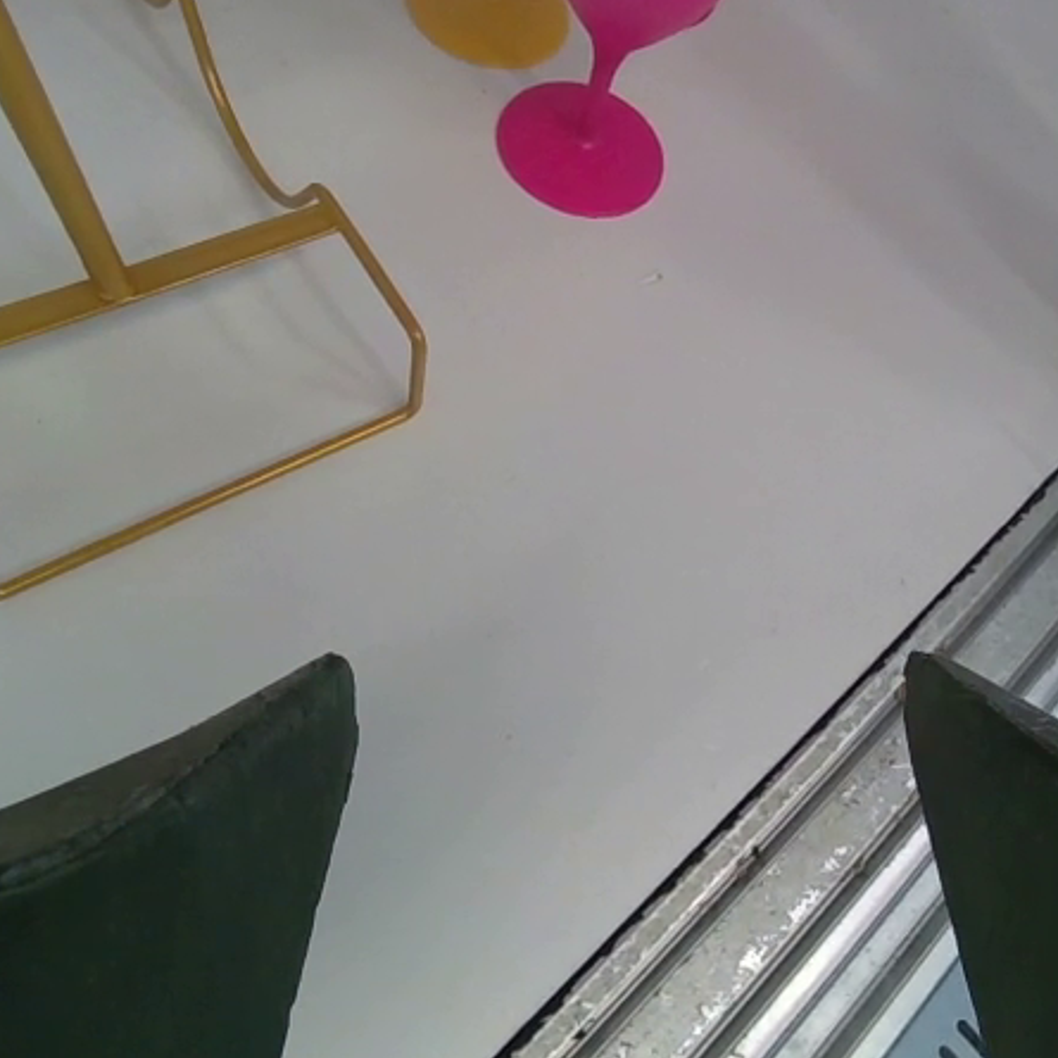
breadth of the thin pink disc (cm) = 4.9
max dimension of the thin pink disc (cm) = 7.3
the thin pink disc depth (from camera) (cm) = 40.3
